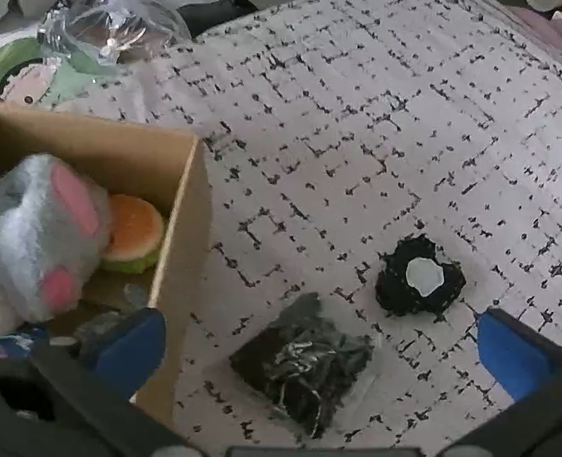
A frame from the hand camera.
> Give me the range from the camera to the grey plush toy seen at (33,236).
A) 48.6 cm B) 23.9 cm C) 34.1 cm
B)
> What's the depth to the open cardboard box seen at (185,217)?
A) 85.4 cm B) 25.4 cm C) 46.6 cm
B)
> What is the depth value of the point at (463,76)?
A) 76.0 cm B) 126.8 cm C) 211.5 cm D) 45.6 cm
D)
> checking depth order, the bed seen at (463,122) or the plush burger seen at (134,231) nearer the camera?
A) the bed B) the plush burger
B)
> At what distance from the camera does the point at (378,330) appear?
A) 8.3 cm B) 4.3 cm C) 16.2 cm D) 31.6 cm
D)
